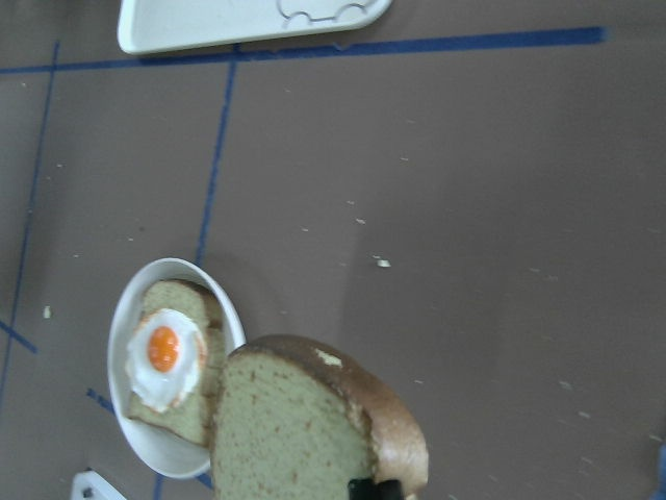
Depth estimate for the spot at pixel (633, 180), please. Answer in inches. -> Its depth is about 10.5 in.
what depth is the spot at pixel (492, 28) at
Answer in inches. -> The camera is 12.5 in from the spot at pixel (492, 28).
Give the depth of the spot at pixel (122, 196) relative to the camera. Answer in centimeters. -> The camera is 57.3 cm from the spot at pixel (122, 196).
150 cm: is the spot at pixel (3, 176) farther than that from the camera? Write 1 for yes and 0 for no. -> 0
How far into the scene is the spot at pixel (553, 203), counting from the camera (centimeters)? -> Somewhere near 28.9 cm.
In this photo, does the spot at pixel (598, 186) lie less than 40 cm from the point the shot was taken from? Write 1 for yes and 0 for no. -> 1
